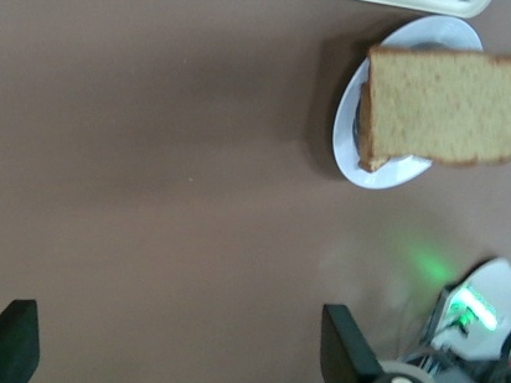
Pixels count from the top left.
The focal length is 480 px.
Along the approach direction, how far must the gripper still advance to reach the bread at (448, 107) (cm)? 35.2 centimeters
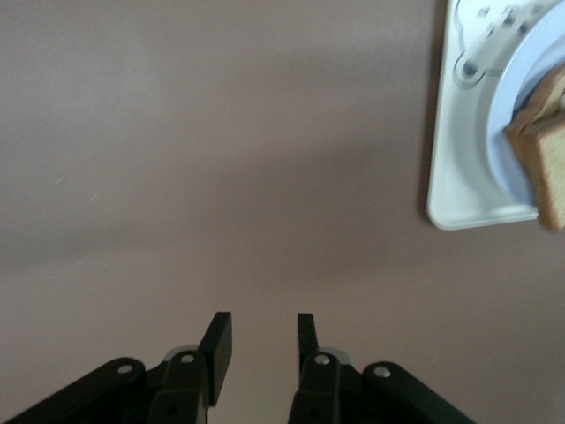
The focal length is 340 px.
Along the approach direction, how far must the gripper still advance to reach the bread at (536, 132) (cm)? 16.3 centimeters
